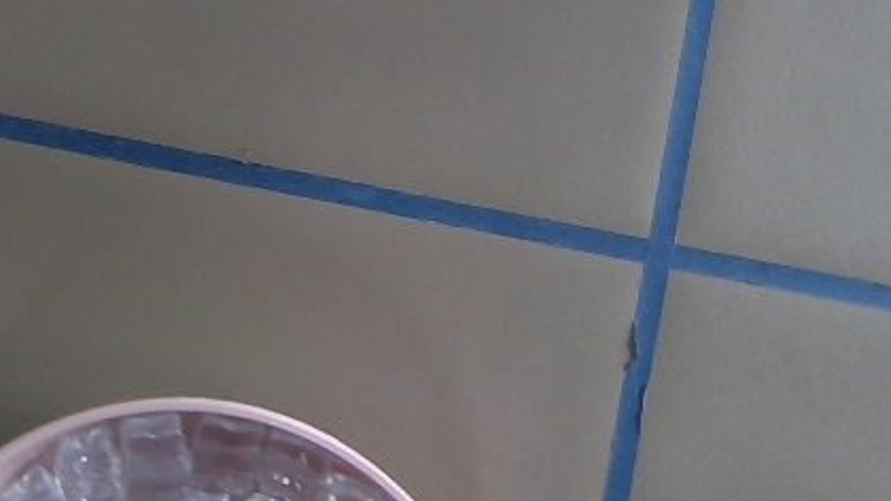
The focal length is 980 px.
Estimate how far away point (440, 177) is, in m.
0.402
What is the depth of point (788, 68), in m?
0.404
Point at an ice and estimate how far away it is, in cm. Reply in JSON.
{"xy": [225, 446], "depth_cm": 34.7}
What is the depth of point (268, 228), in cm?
40.1
